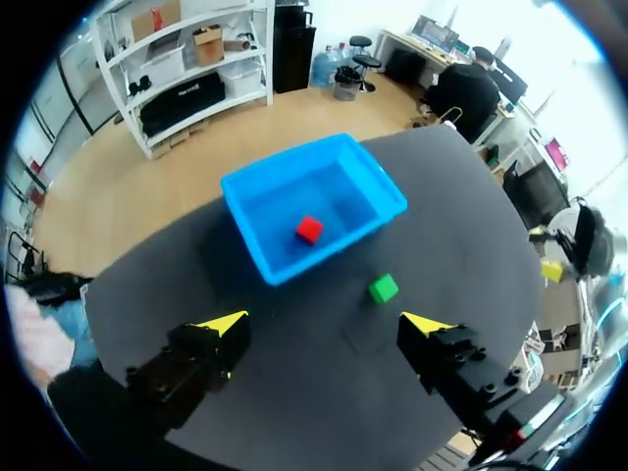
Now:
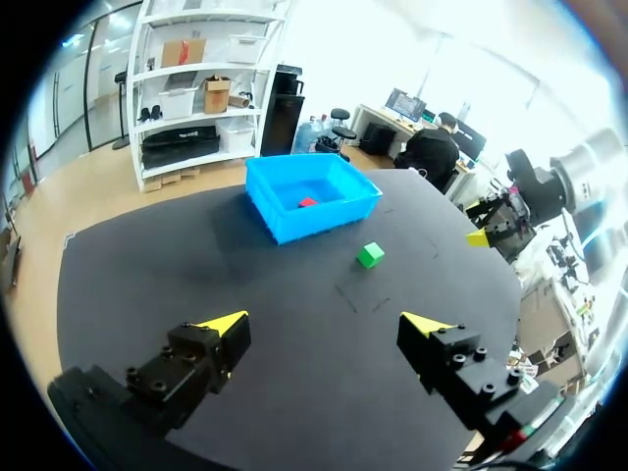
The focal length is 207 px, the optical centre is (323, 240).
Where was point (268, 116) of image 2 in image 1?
[275, 53]
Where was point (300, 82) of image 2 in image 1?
[308, 13]
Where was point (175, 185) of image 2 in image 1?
[185, 143]
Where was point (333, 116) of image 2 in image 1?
[352, 43]
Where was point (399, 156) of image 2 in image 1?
[431, 89]
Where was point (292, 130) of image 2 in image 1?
[307, 62]
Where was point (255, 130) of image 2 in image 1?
[263, 70]
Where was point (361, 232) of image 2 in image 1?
[377, 249]
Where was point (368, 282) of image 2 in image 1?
[378, 316]
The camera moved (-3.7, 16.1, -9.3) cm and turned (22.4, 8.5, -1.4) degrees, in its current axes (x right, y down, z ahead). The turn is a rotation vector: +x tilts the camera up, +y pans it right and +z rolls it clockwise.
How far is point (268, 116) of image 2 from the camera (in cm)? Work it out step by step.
Same point in image 1: (275, 53)
Lens distortion: too large to triangulate
Depth ~ 159.1 cm
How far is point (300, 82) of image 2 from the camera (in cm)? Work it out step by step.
Same point in image 1: (308, 13)
Lens distortion: too large to triangulate
Depth ~ 158.5 cm
